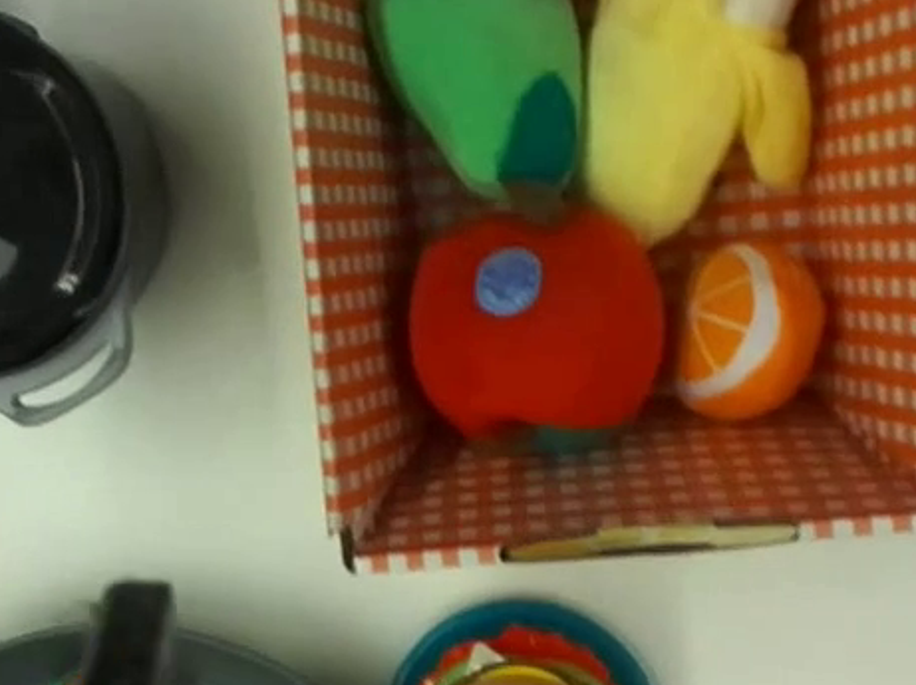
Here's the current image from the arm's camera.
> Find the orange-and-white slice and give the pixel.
750,328
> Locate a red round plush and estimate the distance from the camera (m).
537,324, 0.439m
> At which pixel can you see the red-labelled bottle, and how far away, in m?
I can't spot any red-labelled bottle.
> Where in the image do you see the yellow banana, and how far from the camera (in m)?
672,42, 0.432m
